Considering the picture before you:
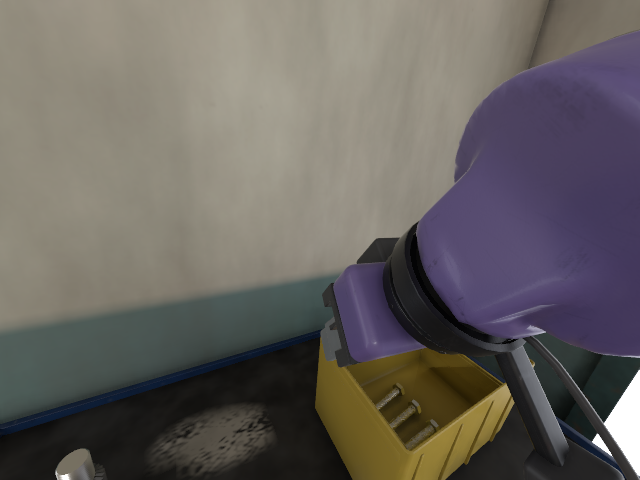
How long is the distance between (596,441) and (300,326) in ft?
2.184

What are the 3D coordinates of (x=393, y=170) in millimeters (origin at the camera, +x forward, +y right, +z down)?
(463, 141, -133)

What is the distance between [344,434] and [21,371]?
1.256ft

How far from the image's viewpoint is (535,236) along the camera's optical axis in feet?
0.215

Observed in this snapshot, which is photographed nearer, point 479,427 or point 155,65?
point 155,65

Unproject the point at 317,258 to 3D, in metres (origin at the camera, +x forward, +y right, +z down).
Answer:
(0.441, -0.005, 0.034)

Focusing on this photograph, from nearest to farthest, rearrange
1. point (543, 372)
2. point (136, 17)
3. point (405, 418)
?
point (136, 17)
point (405, 418)
point (543, 372)

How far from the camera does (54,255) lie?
0.263 meters

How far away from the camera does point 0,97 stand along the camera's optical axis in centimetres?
21.2

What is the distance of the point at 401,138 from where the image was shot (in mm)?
447

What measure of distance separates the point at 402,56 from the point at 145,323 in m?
0.561

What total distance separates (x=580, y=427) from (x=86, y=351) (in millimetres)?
898

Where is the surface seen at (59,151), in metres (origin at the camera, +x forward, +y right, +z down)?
(0.240, -0.259, -0.088)

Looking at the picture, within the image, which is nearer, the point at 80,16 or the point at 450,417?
the point at 80,16

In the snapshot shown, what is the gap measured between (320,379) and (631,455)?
657 mm

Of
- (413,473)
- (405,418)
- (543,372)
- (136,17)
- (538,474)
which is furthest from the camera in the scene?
(543,372)

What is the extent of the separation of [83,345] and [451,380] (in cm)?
53.7

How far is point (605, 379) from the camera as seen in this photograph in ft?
1.534

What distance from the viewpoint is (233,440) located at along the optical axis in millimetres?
301

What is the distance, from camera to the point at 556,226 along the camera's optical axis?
0.061 metres

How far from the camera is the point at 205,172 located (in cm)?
30.8

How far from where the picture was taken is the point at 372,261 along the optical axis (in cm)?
16.7

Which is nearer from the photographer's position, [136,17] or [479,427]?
[136,17]
